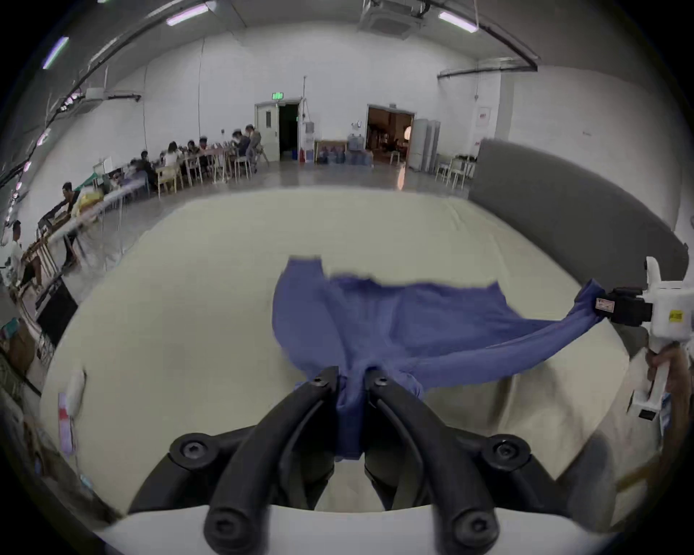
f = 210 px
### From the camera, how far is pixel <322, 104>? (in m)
about 4.848 m

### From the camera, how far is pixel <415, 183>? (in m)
about 4.214 m

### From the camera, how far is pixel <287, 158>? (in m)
about 6.029 m

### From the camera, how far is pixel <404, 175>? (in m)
about 4.835 m

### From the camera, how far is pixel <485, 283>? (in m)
about 0.522 m

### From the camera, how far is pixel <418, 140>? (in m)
about 5.703 m

